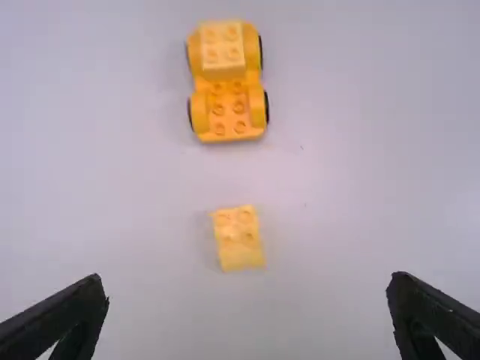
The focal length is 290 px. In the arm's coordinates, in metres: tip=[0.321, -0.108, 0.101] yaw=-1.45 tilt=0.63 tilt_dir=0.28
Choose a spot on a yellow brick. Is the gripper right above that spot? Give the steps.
Yellow brick: at (238, 238)
Spot straight below the gripper: (266, 257)
Gap right in the picture ≈ -0.020 m
Gap up in the picture ≈ 0.013 m
Picture right, in the arm's axes = (cos(yaw), sin(yaw)) = (cos(-1.45), sin(-1.45)) = (0.121, -0.993)
Picture up, in the arm's axes = (-sin(yaw), cos(yaw)) = (0.993, 0.121)
Move = gap right · picture right + gap up · picture up = -0.020 · (0.121, -0.993) + 0.013 · (0.993, 0.121) = (0.010, 0.021) m
Goal = tip + move = (0.321, -0.108) + (0.010, 0.021) = (0.331, -0.087) m
Length of the move = √(0.010² + 0.021²) = 0.023 m
Lined up (within 0.02 m)? 0.023 ≥ 0.02, so no
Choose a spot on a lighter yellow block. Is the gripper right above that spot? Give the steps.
Lighter yellow block: at (223, 46)
Spot straight below the gripper: (266, 257)
Gap right in the picture ≈ -0.028 m
Gap up in the picture ≈ 0.153 m
Picture right, in the arm's axes = (cos(yaw), sin(yaw)) = (cos(-1.45), sin(-1.45)) = (0.121, -0.993)
Picture up, in the arm's axes = (-sin(yaw), cos(yaw)) = (0.993, 0.121)
Move = gap right · picture right + gap up · picture up = -0.028 · (0.121, -0.993) + 0.153 · (0.993, 0.121) = (0.149, 0.046) m
Goal = tip + move = (0.321, -0.108) + (0.149, 0.046) = (0.470, -0.062) m
Length of the move = √(0.149² + 0.046²) = 0.156 m
Lined up (within 0.02 m)? 0.156 ≥ 0.02, so no
